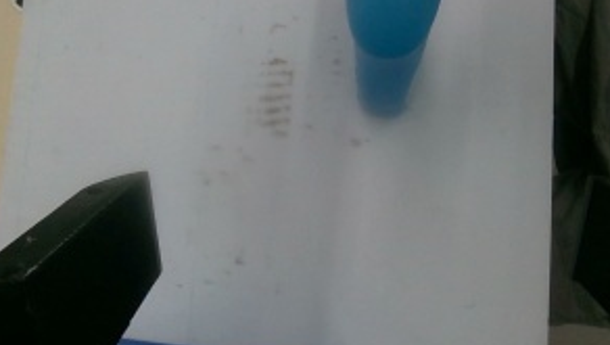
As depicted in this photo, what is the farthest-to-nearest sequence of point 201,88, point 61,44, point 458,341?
point 61,44 > point 201,88 > point 458,341

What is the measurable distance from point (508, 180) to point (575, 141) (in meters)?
0.202

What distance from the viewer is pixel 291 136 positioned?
40.4 centimetres

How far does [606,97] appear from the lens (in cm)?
46.8

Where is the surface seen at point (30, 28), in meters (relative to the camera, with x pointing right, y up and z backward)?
(-0.275, 0.144, -0.460)

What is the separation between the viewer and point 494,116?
38.0 cm

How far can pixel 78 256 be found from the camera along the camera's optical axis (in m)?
0.072

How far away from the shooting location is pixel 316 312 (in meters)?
0.383

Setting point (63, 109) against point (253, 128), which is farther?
point (63, 109)

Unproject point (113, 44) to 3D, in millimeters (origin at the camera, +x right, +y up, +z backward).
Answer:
(-184, 123, -443)

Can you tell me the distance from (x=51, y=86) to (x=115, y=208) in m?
0.434

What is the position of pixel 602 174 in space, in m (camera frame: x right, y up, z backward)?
(0.321, -0.002, -0.477)

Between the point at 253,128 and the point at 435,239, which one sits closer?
the point at 435,239

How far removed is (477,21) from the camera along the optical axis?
391 mm

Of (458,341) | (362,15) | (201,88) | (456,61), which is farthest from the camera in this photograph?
(201,88)

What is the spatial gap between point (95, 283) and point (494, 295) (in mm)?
353

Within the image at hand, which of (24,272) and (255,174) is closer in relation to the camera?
(24,272)

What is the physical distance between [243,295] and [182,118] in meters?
0.170

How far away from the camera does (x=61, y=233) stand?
2.82 inches

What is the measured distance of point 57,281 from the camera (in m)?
0.068

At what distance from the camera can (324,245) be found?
1.274 ft

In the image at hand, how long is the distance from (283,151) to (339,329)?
6.28 inches

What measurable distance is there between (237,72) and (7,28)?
265 millimetres
